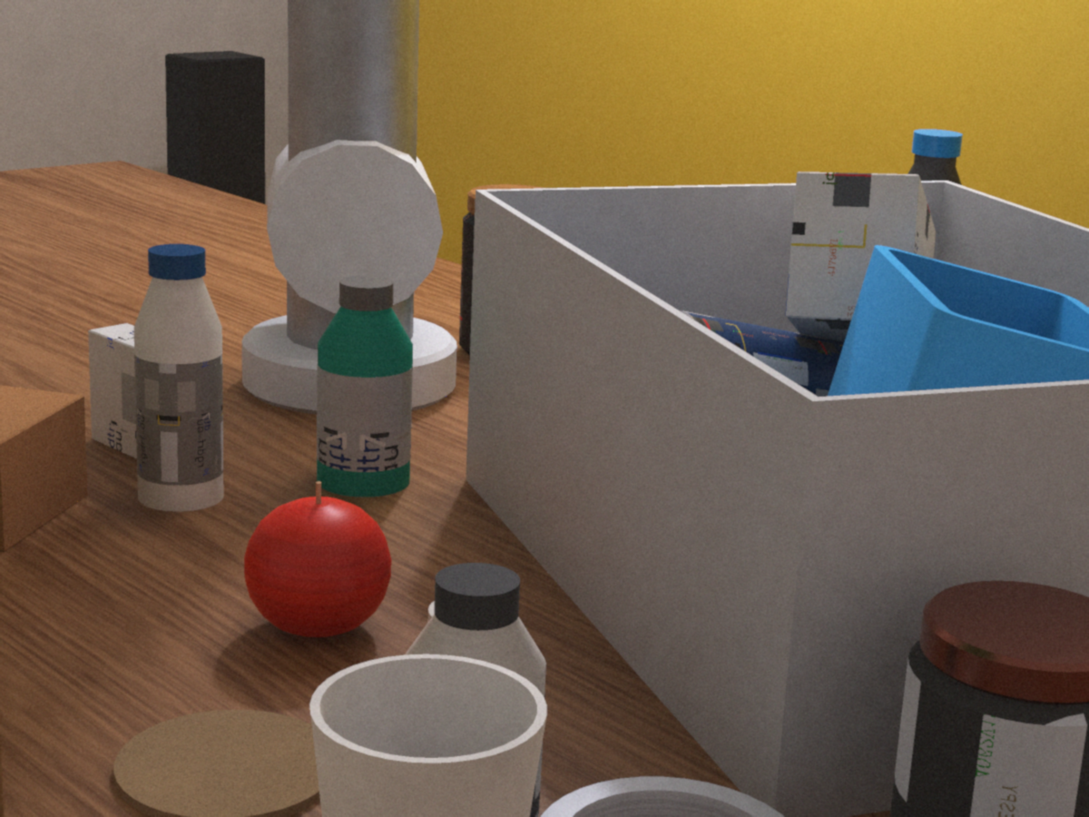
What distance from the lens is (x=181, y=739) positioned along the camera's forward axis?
72.0 centimetres

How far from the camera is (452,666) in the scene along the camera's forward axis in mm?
578

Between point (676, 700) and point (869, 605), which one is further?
point (676, 700)

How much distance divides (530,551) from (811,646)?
0.29 metres

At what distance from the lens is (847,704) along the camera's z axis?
0.68m

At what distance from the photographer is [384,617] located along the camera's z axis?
851mm

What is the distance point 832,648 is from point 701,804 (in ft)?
0.25

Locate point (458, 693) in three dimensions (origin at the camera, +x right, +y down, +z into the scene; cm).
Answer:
(-2.8, 9.2, 58.0)

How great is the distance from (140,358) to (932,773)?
0.51 m

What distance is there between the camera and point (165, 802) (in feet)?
2.21

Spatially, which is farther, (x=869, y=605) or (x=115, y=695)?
(x=115, y=695)

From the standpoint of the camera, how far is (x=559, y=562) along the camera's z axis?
895mm

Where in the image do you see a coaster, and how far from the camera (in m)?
[220, 766], 0.700 m

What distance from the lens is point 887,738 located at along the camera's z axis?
0.69 meters

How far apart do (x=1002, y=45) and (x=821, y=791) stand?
0.91m

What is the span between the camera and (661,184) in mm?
1744

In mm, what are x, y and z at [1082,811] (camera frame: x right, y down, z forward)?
(180, 135, 602)

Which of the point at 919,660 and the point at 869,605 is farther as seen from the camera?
the point at 869,605
